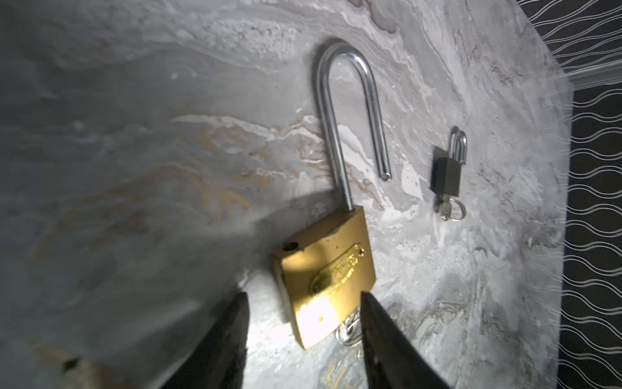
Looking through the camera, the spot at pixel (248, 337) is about 0.100 m away.
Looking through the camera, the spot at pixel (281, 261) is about 0.092 m away.
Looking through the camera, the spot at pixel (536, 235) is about 0.377 m away.
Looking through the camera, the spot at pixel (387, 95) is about 0.148 m away.
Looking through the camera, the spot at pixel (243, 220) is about 0.097 m away.
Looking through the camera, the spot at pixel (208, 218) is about 0.089 m away.
